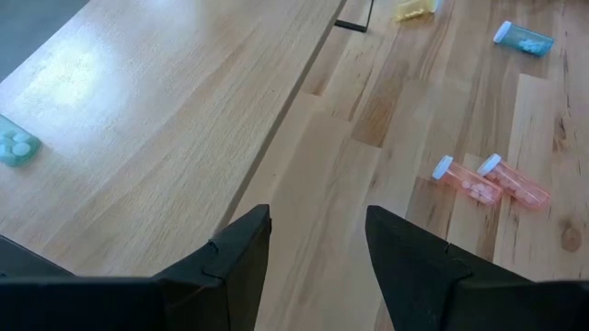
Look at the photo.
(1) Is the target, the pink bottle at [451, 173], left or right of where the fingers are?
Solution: I'd say right.
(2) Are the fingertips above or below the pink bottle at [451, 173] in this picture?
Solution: In the picture, the fingertips are below the pink bottle at [451, 173].
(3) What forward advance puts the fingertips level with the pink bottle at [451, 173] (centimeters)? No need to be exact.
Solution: Approx. 20cm.
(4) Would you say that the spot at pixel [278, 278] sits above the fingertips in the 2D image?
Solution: No.
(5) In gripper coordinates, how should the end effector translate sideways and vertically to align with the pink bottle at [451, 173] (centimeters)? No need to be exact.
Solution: Move 15cm right and 6cm down.
